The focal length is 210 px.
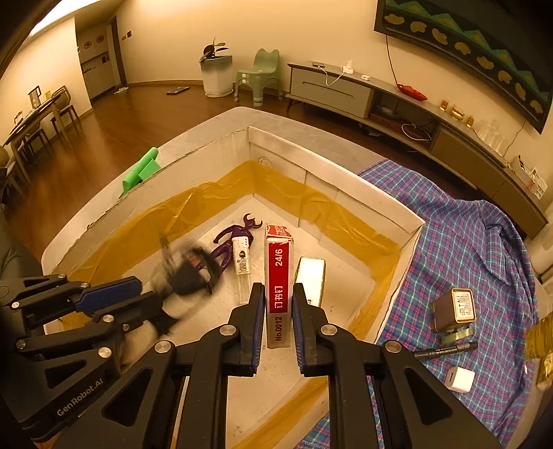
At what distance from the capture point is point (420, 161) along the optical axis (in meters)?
1.240

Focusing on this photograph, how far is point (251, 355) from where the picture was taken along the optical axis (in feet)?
0.223

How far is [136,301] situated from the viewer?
4.25 inches

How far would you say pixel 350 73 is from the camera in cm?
108.6

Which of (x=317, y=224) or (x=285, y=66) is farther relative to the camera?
(x=285, y=66)

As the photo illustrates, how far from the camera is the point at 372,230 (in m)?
0.200

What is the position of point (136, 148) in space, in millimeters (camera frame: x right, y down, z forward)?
(-1087, -663, 1281)

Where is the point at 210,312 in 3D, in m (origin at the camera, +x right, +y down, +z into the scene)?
(-0.075, 0.088, 0.219)

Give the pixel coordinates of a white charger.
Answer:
[459, 380]

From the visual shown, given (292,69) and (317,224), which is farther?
(292,69)

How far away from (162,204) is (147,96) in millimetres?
3229

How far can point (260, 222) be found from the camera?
0.287m

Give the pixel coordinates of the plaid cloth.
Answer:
(466, 249)

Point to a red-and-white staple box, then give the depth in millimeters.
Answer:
(278, 276), 104 millimeters

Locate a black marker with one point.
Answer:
[446,350]

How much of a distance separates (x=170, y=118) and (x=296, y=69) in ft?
3.890

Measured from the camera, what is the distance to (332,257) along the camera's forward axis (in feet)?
0.865

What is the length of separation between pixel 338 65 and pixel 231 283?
1.763 metres

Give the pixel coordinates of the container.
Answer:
[345,186]

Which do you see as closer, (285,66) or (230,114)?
(230,114)

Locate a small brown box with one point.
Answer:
(454, 309)

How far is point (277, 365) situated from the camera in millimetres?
188

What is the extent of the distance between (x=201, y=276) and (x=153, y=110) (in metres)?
2.420
